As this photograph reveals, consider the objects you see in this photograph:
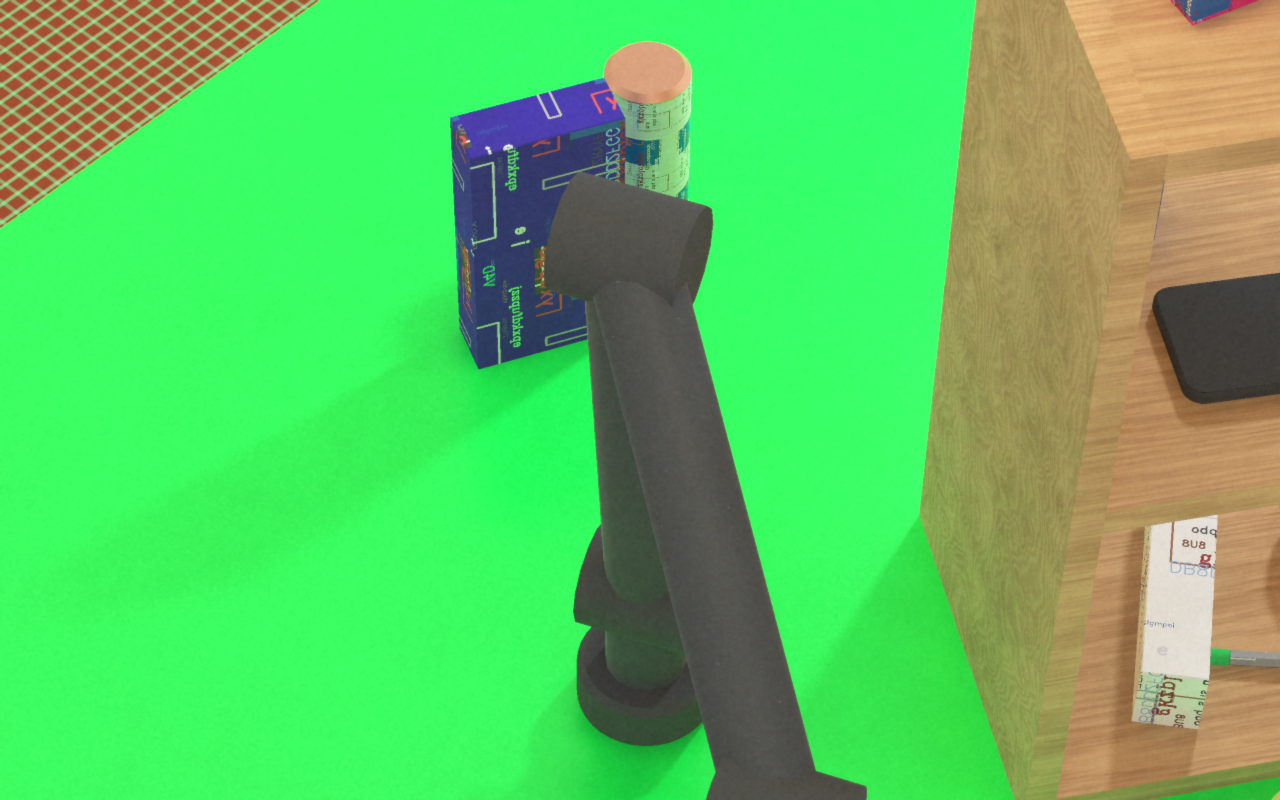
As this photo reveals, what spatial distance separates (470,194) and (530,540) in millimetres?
206

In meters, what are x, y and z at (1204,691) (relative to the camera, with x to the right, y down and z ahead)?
(0.309, 0.159, 1.955)

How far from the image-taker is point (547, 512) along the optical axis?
2.100 meters

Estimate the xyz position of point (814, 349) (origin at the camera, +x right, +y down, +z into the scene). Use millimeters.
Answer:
(107, -31, 2184)

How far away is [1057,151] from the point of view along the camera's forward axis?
66.06 inches

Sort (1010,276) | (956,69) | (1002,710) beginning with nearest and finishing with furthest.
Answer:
(1010,276) < (1002,710) < (956,69)

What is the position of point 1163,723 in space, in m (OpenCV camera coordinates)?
(0.290, 0.179, 1.983)

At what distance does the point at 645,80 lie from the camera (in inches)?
84.37

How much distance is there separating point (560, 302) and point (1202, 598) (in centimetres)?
43.2

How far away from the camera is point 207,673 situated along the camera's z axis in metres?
2.023

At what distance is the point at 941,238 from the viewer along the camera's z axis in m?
2.244

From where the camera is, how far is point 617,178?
2.087 metres

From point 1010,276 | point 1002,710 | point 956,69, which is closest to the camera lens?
point 1010,276

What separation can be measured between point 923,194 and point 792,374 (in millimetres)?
174

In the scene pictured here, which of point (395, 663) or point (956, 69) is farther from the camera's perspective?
point (956, 69)

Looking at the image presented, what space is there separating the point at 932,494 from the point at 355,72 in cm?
52.4

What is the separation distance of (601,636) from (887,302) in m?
0.334

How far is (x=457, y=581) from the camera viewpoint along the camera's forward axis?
6.781ft

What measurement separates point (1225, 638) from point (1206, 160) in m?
0.516

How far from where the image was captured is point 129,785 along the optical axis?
6.476 ft

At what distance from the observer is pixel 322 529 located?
2091 millimetres
